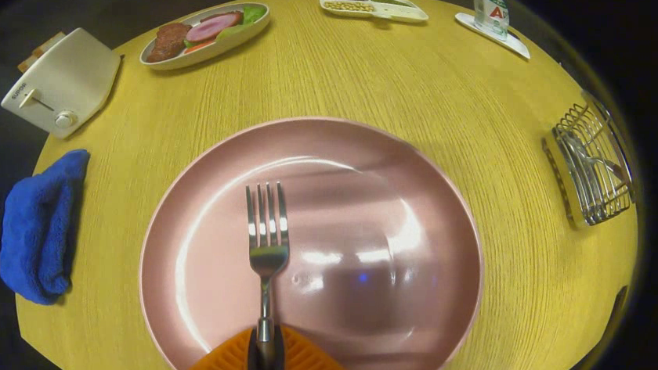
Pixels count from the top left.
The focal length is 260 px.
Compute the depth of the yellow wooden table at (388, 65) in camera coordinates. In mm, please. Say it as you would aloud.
Two hundred twenty-two millimetres
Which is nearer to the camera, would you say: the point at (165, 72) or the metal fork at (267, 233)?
The metal fork at (267, 233)
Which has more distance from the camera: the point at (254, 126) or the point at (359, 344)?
The point at (254, 126)
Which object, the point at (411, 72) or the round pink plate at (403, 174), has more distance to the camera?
The point at (411, 72)
